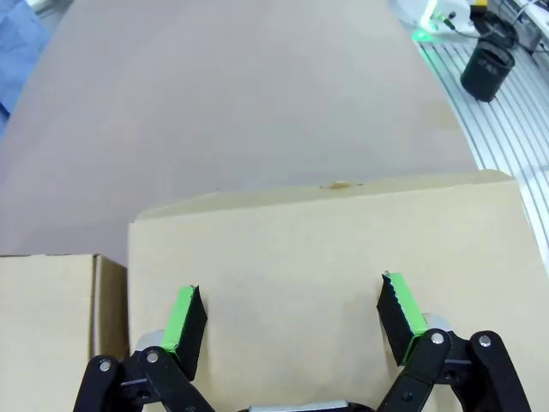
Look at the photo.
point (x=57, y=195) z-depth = 11 in.
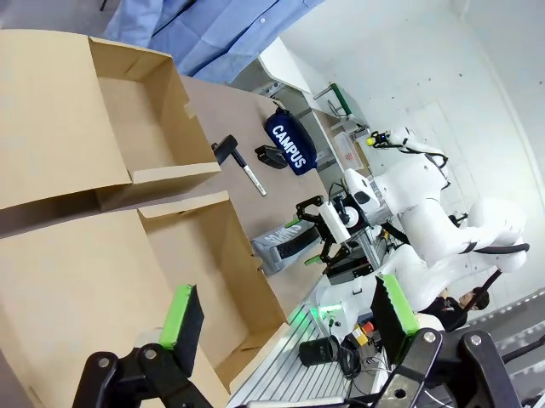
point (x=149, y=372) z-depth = 3 in.
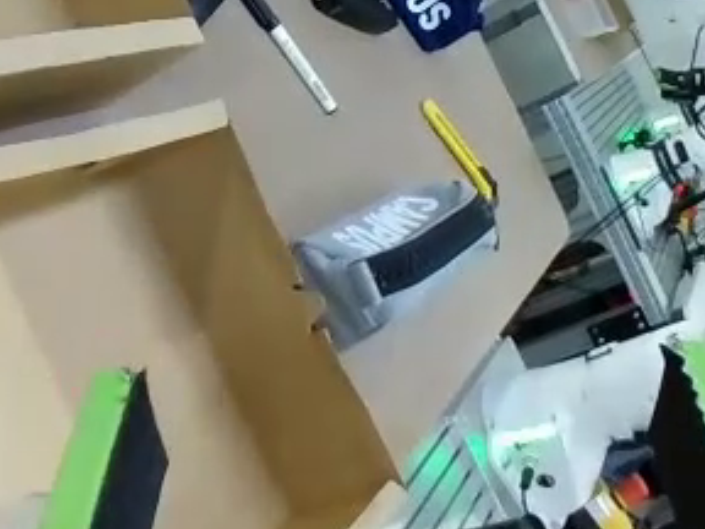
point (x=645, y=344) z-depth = 40 in.
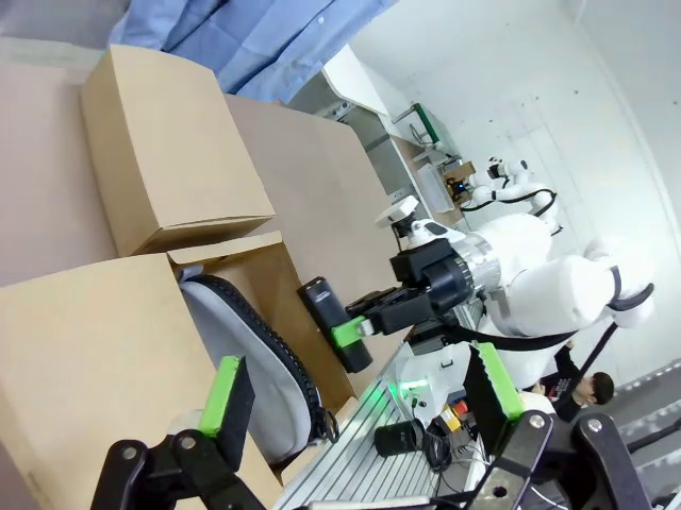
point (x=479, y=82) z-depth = 123 in.
